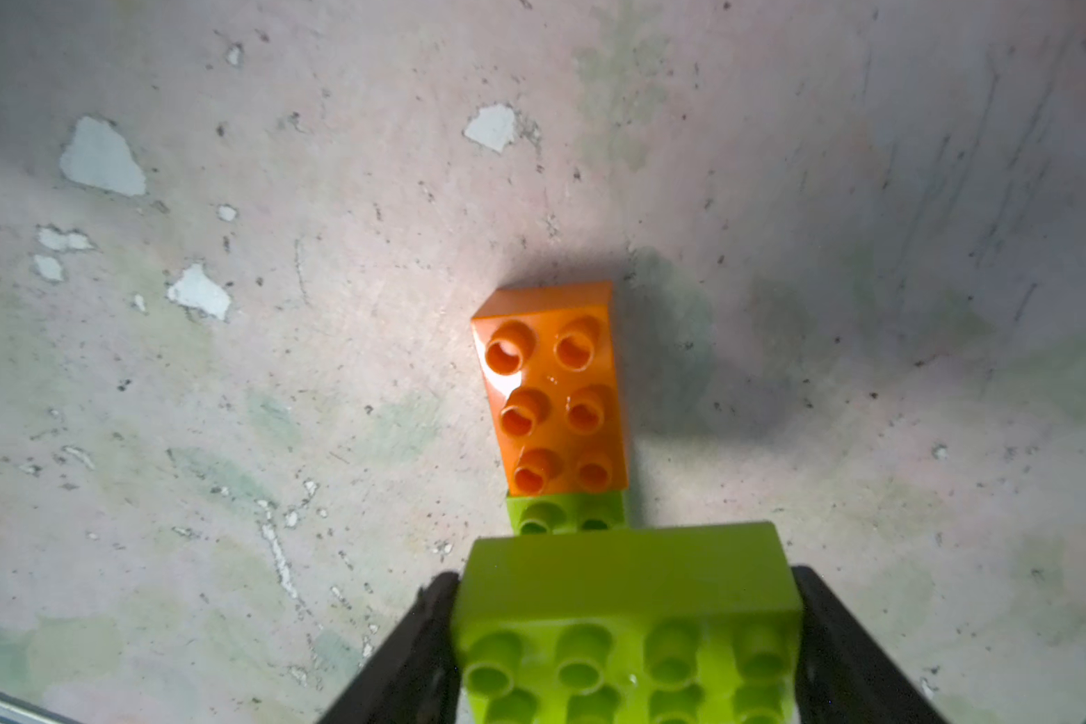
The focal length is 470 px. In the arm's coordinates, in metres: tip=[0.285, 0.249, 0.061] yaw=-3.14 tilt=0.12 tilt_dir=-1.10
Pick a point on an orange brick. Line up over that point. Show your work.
Orange brick: at (539, 331)
Going straight down, the gripper lands at: (615, 586)
Offset right in the picture ≈ -0.018 m
Offset up in the picture ≈ 0.042 m
Picture right, in the arm's axes = (cos(yaw), sin(yaw)) = (cos(-3.14), sin(-3.14)) = (-1.000, -0.002)
Picture up, in the arm's axes = (-sin(yaw), cos(yaw)) = (0.002, -1.000)
Move = offset right × picture right + offset up × picture up = -0.018 × (-1.000, -0.002) + 0.042 × (0.002, -1.000) = (0.018, -0.042) m
New position = tip + move = (0.285, 0.249) + (0.018, -0.042) = (0.303, 0.207) m
Length of the move = √(0.018² + (-0.042)²) = 0.046 m
Already lined up (within 0.02 m)? 0.046 ≥ 0.02, so no
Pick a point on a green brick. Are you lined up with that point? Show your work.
Green brick: at (604, 626)
Going straight down, the gripper lands at: (615, 586)
Offset right in the picture ≈ -0.001 m
Offset up in the picture ≈ 0.012 m (measured parallel to the ground, though from here the point appears below the landing spot)
Picture right, in the arm's axes = (cos(yaw), sin(yaw)) = (cos(-3.14), sin(-3.14)) = (-1.000, -0.002)
Picture up, in the arm's axes = (-sin(yaw), cos(yaw)) = (0.002, -1.000)
Move = offset right × picture right + offset up × picture up = -0.001 × (-1.000, -0.002) + 0.012 × (0.002, -1.000) = (0.001, -0.012) m
New position = tip + move = (0.285, 0.249) + (0.001, -0.012) = (0.286, 0.237) m
Length of the move = √(0.001² + (-0.012)²) = 0.012 m
Lined up (within 0.02 m)? 0.012 < 0.02, so yes
